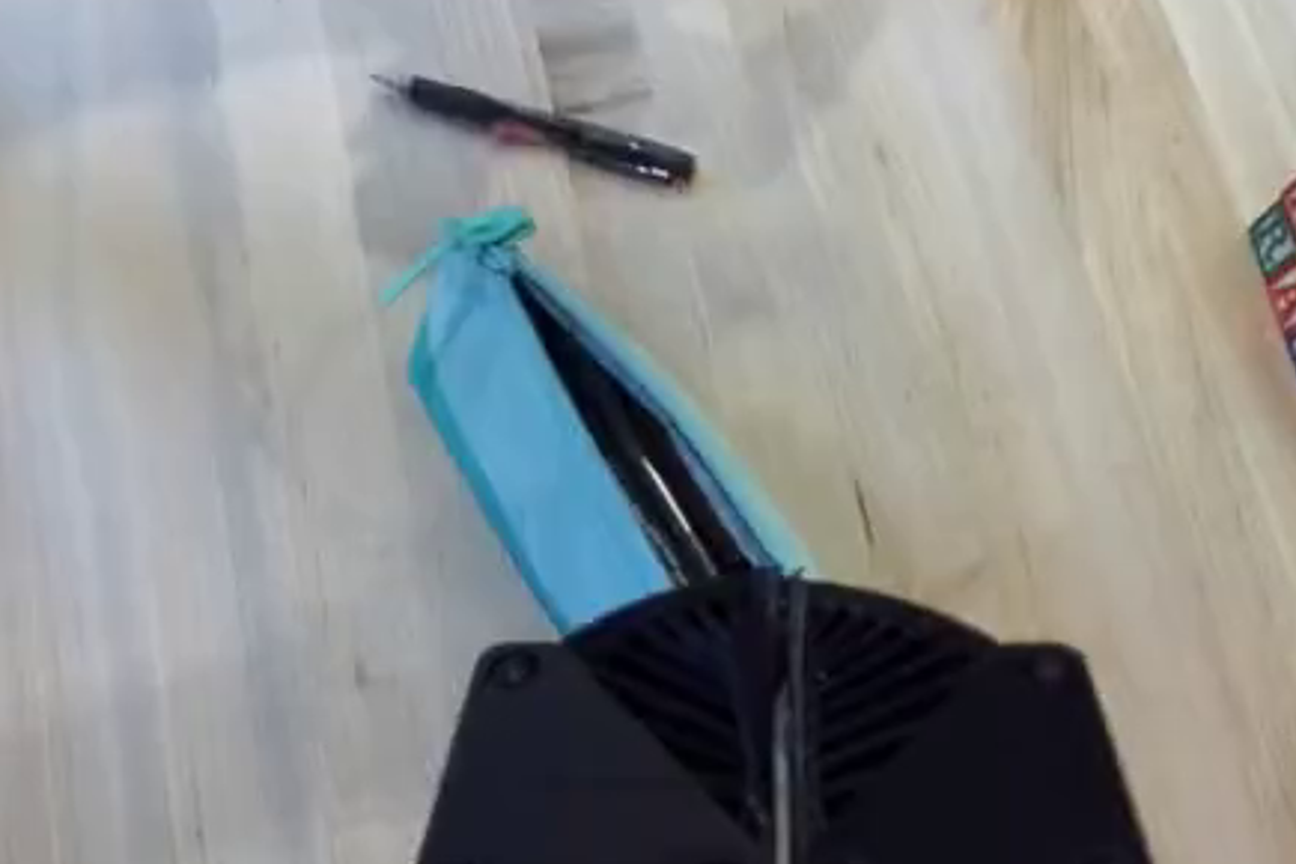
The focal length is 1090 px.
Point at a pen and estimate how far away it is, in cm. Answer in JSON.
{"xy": [540, 129], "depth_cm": 48.4}
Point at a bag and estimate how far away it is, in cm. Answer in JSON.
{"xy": [567, 427], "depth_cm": 36.9}
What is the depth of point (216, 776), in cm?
40.0
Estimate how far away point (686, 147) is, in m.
0.501
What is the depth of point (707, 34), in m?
0.519
